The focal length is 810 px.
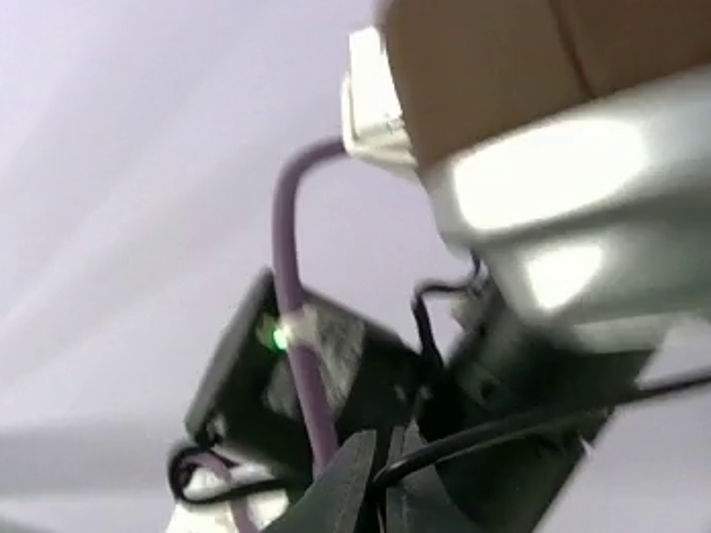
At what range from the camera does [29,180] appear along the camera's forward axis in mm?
764

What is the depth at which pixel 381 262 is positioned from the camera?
2.369ft

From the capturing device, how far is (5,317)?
80.3cm

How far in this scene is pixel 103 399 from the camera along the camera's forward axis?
800 mm

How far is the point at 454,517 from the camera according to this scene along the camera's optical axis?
0.321ft

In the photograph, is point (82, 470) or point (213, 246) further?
point (82, 470)

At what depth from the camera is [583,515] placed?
72.2 cm

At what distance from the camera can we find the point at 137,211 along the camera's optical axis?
747 mm

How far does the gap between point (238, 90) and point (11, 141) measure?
0.721 feet

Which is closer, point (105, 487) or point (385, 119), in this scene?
point (385, 119)

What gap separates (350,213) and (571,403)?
0.501m

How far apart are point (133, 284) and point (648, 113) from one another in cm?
70.4

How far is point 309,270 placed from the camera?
2.413ft

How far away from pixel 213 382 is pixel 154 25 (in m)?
0.544

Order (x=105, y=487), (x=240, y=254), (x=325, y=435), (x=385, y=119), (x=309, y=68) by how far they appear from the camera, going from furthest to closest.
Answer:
(x=105, y=487)
(x=240, y=254)
(x=309, y=68)
(x=385, y=119)
(x=325, y=435)

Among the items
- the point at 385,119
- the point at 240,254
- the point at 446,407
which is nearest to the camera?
the point at 446,407

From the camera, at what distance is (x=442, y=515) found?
3.89 inches

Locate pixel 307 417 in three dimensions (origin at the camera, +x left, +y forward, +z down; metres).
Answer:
(0.013, 0.221, 0.042)

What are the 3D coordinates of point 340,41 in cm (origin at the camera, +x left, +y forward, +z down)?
(1.1, 67.8, -18.1)

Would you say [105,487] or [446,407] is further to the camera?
[105,487]

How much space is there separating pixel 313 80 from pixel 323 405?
506 millimetres

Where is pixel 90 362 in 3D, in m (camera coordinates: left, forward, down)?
(0.254, 0.793, 0.094)

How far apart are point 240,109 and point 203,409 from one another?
51.0 cm
